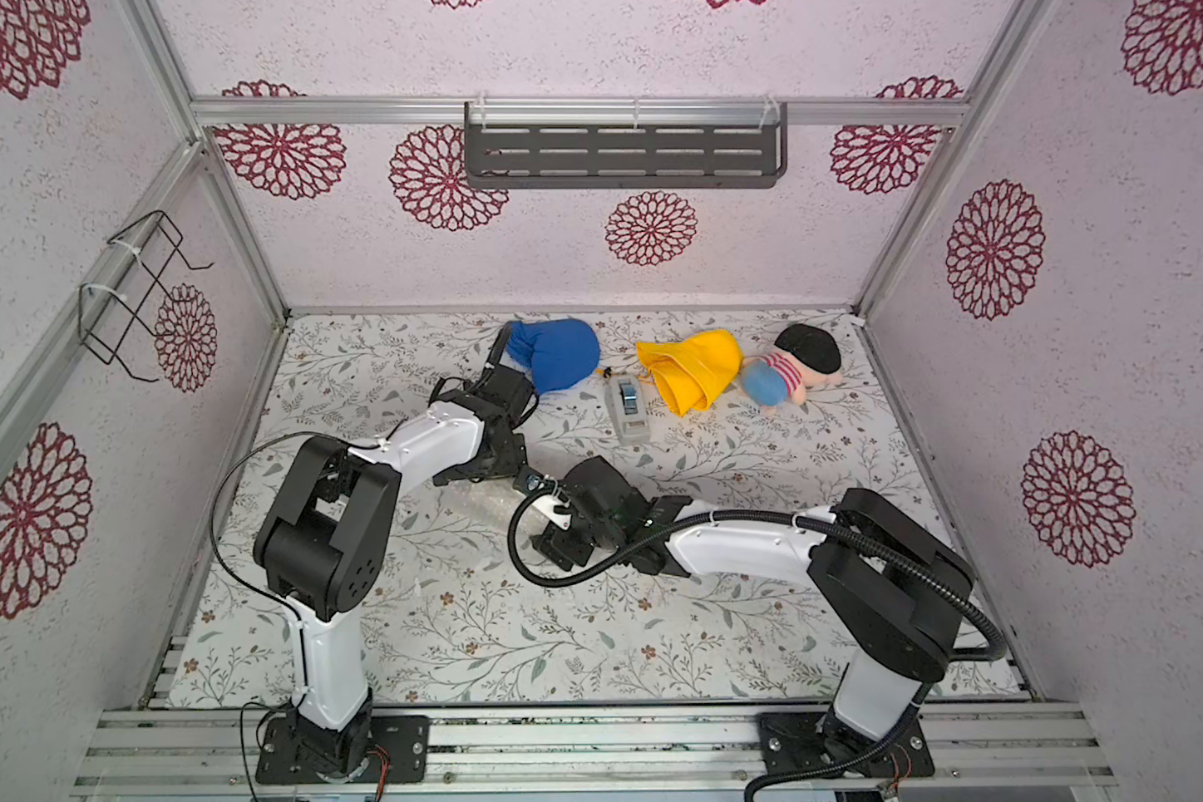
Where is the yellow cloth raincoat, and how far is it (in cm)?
(690, 371), 104.5 cm
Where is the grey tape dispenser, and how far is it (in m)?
(628, 391), 1.040 m
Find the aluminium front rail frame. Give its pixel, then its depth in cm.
(479, 749), 77.2 cm
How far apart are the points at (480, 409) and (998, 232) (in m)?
0.83
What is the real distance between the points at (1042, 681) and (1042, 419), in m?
0.36
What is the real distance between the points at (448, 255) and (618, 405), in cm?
43.8
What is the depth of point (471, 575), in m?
0.90
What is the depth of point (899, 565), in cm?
51.2
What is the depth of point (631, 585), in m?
0.89
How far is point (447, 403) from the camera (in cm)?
70.4
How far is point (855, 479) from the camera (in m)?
1.00
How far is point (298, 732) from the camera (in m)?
0.66
